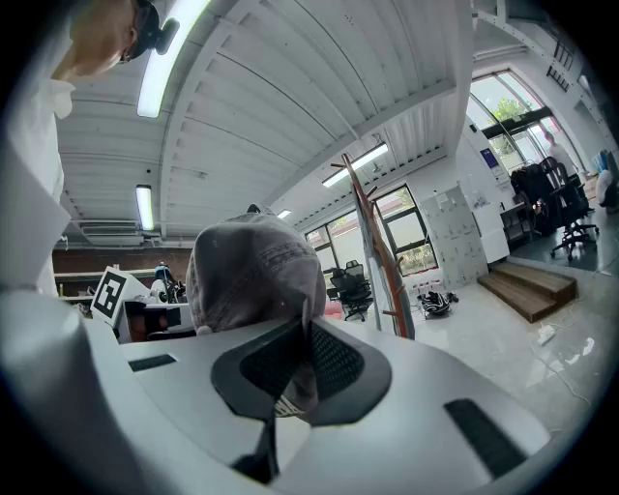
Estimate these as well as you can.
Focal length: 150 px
front-most of the rack at pixel (x=379, y=256), the point at (x=358, y=138) = rack at pixel (x=379, y=256)
closer one (the point at (x=220, y=148), the point at (x=421, y=169)) = point at (x=220, y=148)
direct distance the rack at pixel (x=379, y=256)–the point at (x=358, y=138) (meters) = 1.88
front-most of the point at (x=344, y=286), the point at (x=392, y=264) = point at (x=392, y=264)
depth separation the point at (x=437, y=278) to the point at (x=381, y=209) (meters) = 1.27
